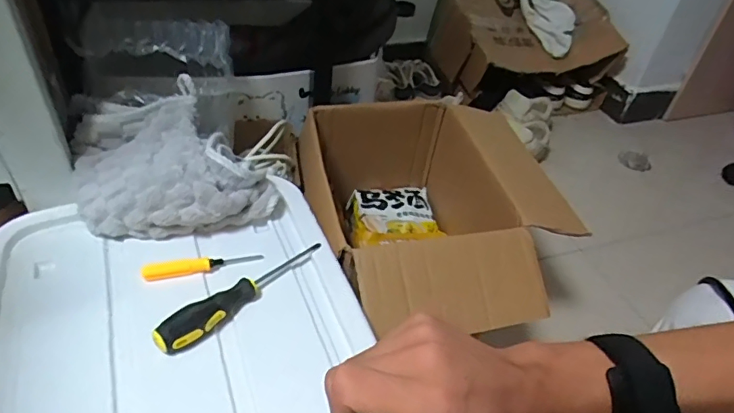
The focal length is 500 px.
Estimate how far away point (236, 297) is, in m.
0.516
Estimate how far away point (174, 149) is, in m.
0.585
